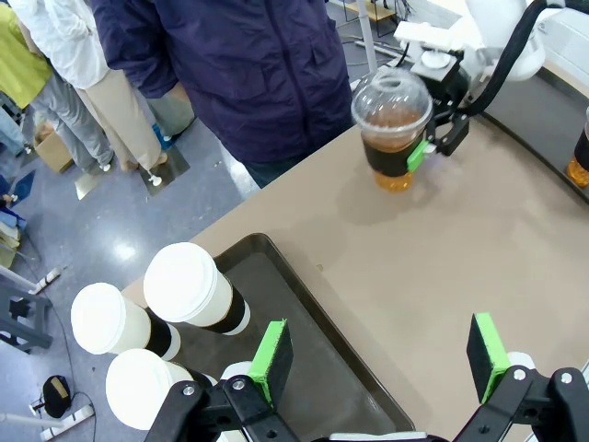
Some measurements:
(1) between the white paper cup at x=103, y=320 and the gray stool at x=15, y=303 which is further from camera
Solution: the gray stool
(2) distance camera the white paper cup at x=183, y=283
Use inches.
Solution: 13.2 in
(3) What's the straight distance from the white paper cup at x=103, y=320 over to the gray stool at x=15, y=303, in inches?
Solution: 77.9 in
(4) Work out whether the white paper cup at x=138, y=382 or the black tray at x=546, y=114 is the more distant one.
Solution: the black tray
